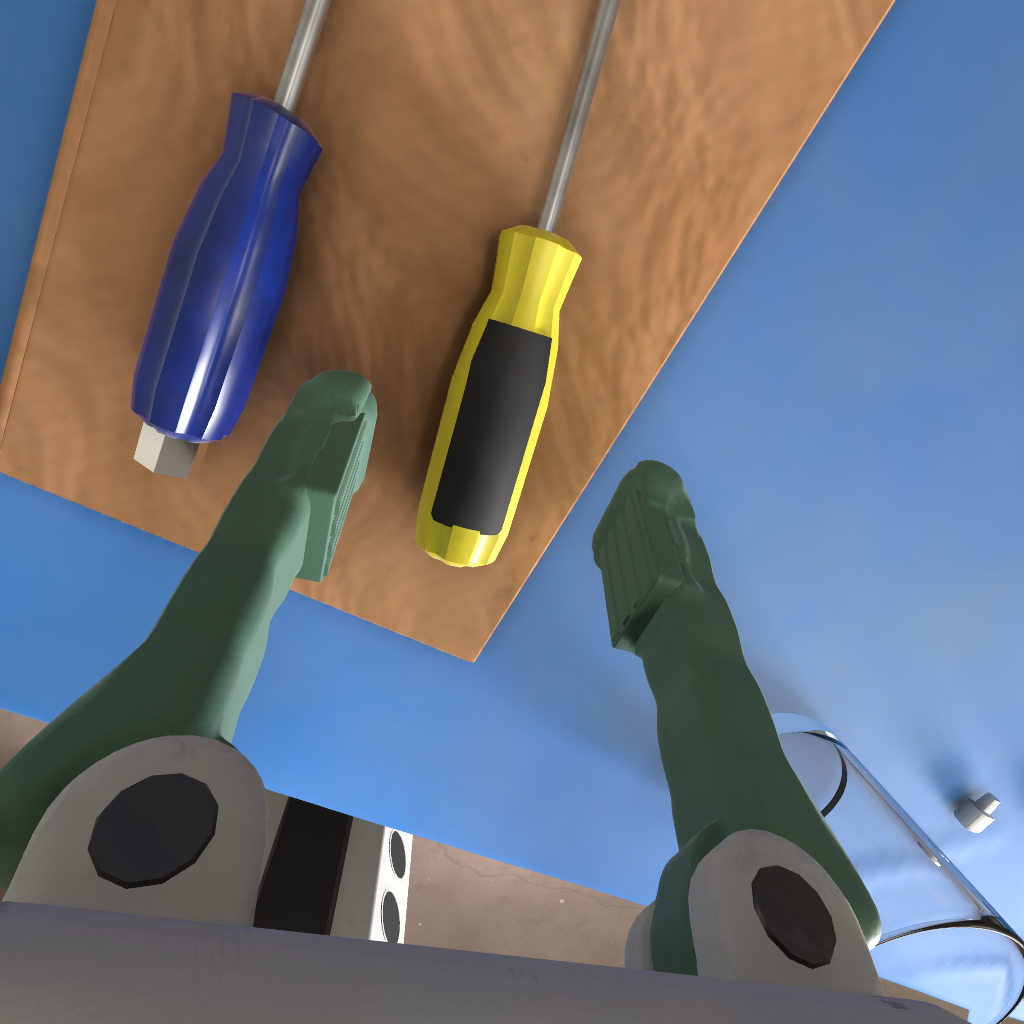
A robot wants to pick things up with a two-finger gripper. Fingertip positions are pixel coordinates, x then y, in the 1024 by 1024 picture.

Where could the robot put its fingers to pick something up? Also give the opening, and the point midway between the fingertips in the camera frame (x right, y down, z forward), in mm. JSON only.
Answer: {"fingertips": [[925, 830], [1017, 772]], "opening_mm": 51, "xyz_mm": [227, 144, 281]}

